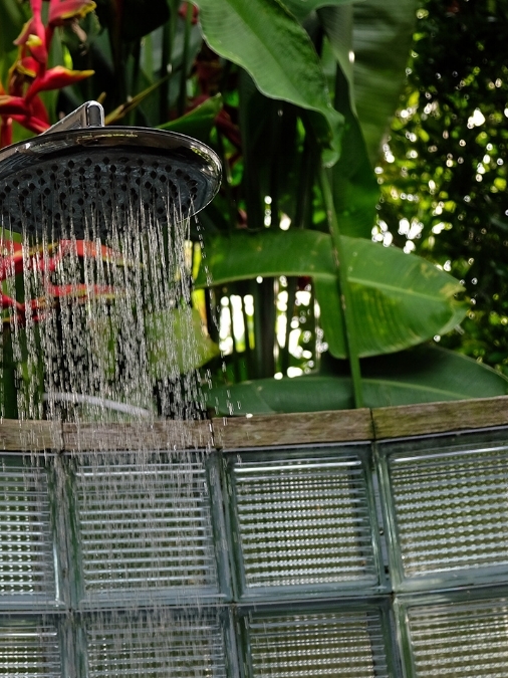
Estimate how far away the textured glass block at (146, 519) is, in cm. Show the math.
Opposite edges: (148, 452), (148, 603)
Real span ≈ 26.1 cm
Apparent span = 603 - 452 = 151 px
Focal length ≈ 1250 px
Depth = focal length · real span / apparent span = 1250 · 26.1 / 151 = 216.1 cm
